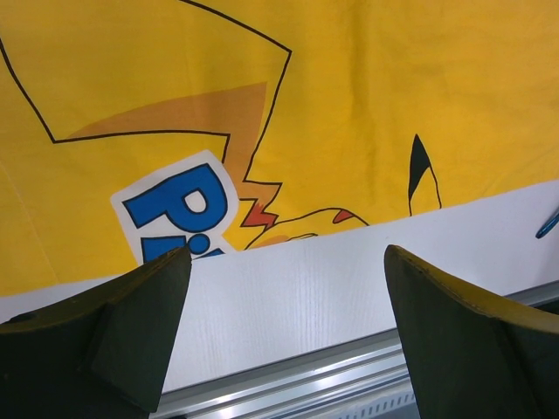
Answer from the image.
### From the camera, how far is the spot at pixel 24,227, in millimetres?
214

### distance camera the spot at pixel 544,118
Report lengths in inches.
12

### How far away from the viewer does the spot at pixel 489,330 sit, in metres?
0.07

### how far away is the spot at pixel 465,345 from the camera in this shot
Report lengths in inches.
3

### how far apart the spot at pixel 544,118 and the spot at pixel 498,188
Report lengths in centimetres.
7

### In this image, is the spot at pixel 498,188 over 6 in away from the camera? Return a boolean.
True

